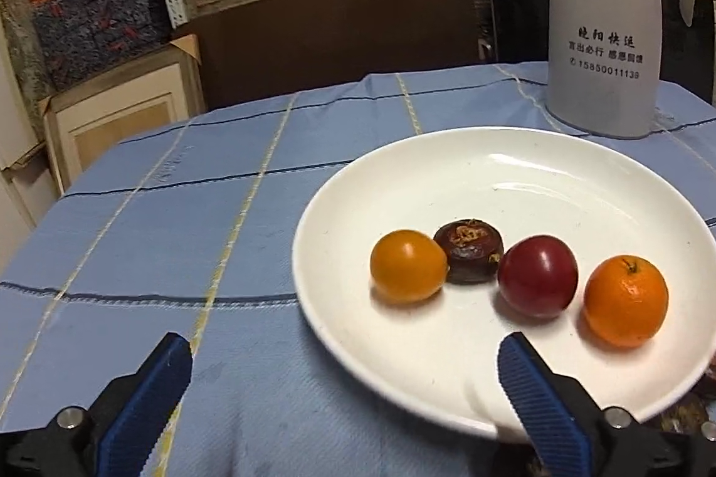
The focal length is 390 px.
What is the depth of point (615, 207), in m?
0.228
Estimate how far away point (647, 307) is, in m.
0.130
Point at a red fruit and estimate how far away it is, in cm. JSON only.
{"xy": [537, 276], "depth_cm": 15.8}
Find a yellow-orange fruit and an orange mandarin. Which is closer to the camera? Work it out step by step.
Yellow-orange fruit: at (407, 266), depth: about 18.2 cm
Orange mandarin: at (625, 299), depth: about 13.4 cm
Depths: 13.4 < 18.2
Closer: orange mandarin
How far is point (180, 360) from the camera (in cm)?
10.1
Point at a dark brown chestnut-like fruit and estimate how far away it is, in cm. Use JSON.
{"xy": [469, 243], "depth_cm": 19.9}
